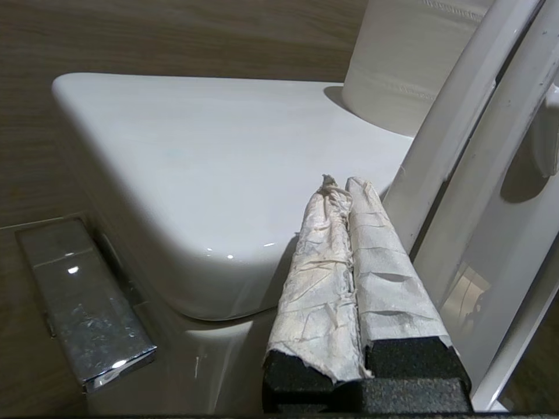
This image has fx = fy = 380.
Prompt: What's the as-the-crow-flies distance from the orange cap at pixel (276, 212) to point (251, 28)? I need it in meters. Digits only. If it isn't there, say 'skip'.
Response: skip

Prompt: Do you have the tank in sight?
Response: yes

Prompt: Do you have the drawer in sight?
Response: no

